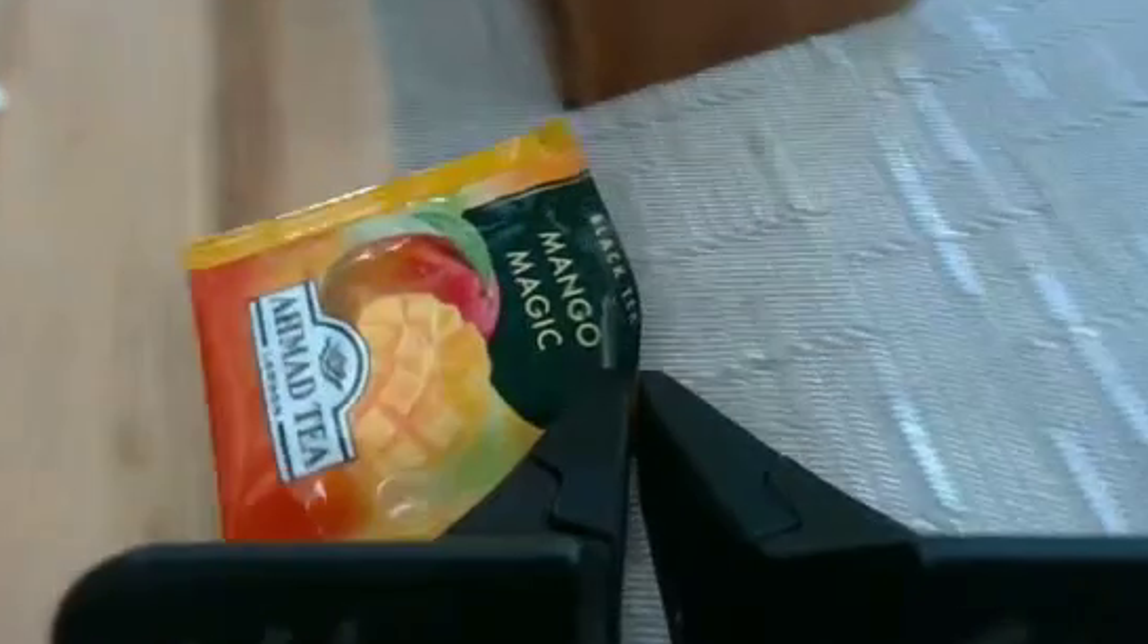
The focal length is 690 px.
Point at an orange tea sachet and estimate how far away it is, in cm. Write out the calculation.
Location: (420, 312)
Edge pixels: (211, 424), (632, 283)
Apparent size = √((632 − 211)² + (424 − 283)²) = 444 px
Actual size ≈ 7.1 cm
Depth = focal length × actual size / apparent size = 690 × 7.1 / 444 = 11.0 cm
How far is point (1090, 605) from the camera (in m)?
0.036
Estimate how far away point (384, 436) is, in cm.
10.5
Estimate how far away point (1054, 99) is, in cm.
13.2
